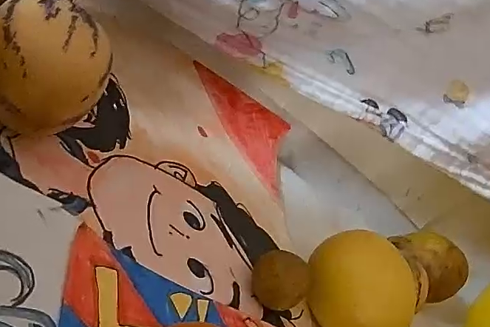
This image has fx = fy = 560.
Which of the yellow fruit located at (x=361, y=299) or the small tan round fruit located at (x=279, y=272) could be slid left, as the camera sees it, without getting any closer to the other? the small tan round fruit
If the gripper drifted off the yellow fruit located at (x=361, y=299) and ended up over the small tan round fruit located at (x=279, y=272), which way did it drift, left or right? left
